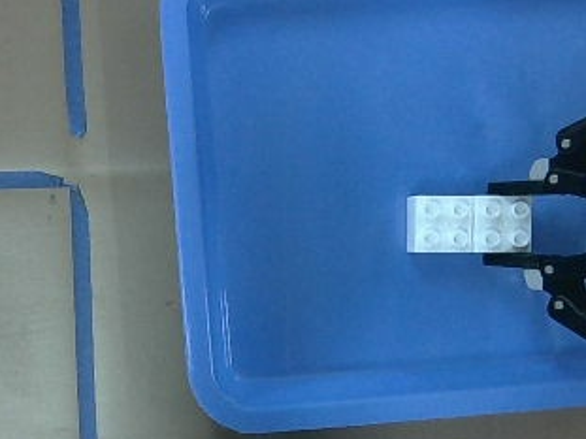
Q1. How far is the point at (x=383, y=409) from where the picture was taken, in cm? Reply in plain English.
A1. 48.3 centimetres from the camera.

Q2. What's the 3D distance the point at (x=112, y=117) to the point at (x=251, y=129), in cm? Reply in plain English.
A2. Looks like 8.0 centimetres.

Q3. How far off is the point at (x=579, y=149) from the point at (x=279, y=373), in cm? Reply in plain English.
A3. About 20.2 centimetres, straight-line.

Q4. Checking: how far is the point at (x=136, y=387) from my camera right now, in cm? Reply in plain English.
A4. That's 49.6 centimetres.

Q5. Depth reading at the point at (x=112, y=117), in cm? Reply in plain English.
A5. Looks like 49.6 centimetres.

